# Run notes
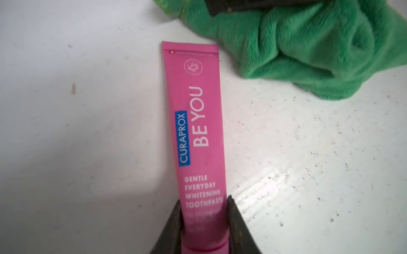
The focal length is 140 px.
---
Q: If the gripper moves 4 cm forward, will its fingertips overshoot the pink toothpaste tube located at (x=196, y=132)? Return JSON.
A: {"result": true}
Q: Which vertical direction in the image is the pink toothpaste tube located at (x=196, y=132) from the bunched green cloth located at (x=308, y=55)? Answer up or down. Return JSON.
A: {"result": "down"}
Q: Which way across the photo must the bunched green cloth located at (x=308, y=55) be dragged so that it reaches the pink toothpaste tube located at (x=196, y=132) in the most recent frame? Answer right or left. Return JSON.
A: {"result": "left"}
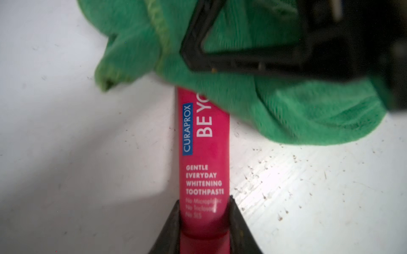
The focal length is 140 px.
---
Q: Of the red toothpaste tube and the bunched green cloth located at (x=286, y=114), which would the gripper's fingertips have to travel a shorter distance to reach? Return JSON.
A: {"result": "red toothpaste tube"}
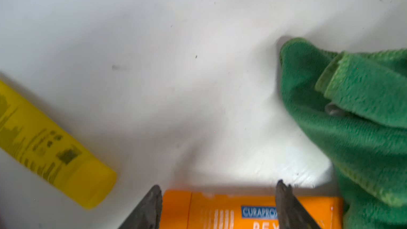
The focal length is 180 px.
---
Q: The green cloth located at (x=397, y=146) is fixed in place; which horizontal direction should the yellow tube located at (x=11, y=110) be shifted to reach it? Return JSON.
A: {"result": "right"}
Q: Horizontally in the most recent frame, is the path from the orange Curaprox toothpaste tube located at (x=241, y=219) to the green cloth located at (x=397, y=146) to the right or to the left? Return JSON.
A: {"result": "right"}
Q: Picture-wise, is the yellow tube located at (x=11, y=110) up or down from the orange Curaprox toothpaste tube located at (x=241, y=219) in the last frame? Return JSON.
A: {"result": "up"}
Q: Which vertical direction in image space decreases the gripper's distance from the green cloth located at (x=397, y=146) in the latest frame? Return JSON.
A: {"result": "up"}
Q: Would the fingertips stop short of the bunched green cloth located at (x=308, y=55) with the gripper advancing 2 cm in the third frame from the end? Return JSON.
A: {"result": true}
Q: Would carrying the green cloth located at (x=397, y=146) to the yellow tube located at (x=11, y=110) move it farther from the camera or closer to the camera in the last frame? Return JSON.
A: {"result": "farther"}
